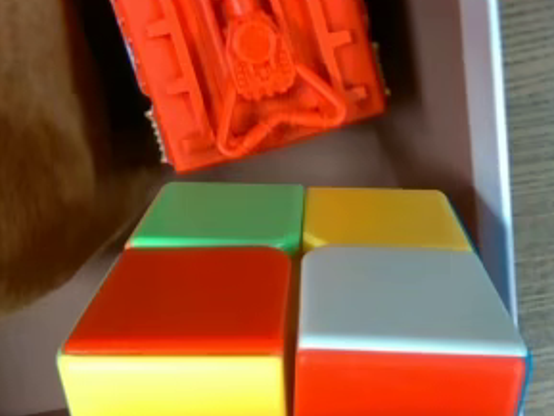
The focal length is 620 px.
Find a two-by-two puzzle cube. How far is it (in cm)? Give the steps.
Pixel: (296, 355)
Endpoints: (62, 375), (526, 375)
Apparent size = 526 - 62 = 464 px
Real size ~ 4.9 cm
Distance = focal length * real size / apparent size = 620 * 4.9 / 464 = 6.5 cm
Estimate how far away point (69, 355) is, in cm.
6.5
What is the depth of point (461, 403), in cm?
6.7
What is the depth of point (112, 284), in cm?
7.5
